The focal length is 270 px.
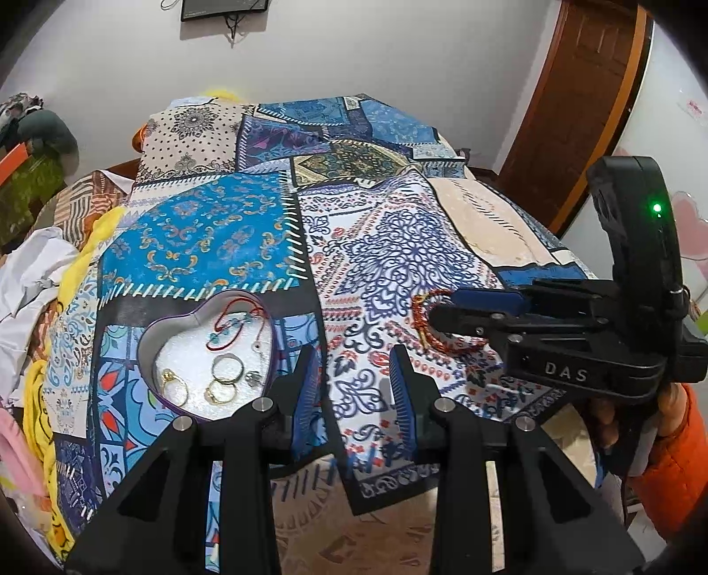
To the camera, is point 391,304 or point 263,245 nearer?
point 391,304

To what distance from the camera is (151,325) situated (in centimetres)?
14.7

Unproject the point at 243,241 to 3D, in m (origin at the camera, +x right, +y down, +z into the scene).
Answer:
(-0.109, -0.043, 0.248)

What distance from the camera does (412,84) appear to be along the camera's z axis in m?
1.253

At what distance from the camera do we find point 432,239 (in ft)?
0.761

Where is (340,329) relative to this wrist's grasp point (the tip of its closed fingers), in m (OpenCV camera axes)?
(-0.009, -0.005, 0.051)

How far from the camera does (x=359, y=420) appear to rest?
0.131 m

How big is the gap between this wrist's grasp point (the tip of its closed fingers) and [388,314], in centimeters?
5.3

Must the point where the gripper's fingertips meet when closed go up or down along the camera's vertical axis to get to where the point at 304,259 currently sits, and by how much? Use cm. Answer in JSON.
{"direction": "up", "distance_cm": 5.9}

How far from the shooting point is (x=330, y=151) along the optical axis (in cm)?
44.1

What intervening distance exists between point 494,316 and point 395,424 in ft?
0.257

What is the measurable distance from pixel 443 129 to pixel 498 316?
1881 mm

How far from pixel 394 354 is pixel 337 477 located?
67 mm

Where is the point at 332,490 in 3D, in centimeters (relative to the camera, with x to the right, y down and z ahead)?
(-1.1, 9.8, 10.2)

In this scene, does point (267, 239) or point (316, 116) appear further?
point (316, 116)

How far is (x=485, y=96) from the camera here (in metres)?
1.403

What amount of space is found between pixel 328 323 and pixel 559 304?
0.167 meters

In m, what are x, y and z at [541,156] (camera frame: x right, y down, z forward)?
(1.334, -0.918, 1.446)

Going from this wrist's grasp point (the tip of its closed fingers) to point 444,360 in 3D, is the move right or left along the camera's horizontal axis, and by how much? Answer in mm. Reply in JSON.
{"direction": "right", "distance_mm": 58}

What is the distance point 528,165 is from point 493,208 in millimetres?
1830

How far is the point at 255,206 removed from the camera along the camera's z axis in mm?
290

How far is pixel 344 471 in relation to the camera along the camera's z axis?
10.9 cm

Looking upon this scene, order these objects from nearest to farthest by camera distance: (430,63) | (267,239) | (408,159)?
(267,239)
(408,159)
(430,63)

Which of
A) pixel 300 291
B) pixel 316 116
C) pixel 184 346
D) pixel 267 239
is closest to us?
pixel 184 346

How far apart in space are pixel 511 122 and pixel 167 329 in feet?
7.944

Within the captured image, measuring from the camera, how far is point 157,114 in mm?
387

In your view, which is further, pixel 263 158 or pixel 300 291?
pixel 263 158
